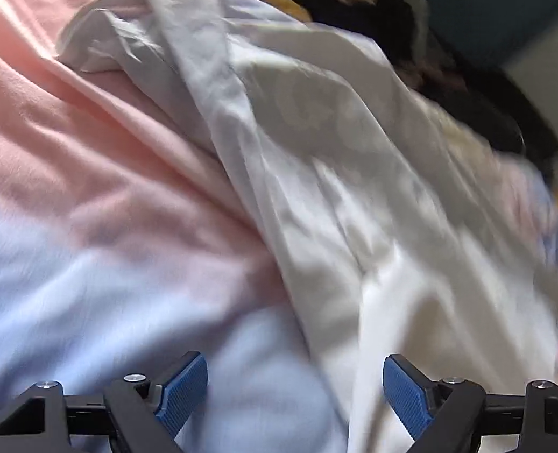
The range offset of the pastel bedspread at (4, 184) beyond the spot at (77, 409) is 6.5 cm.
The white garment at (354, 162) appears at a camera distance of 30.2 cm.
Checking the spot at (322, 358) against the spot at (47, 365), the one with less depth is the spot at (47, 365).
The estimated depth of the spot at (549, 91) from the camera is 149.8 cm.
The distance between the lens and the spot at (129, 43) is 22.0 cm.
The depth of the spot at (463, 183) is 41.3 cm.
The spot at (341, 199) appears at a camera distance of 27.1 cm.
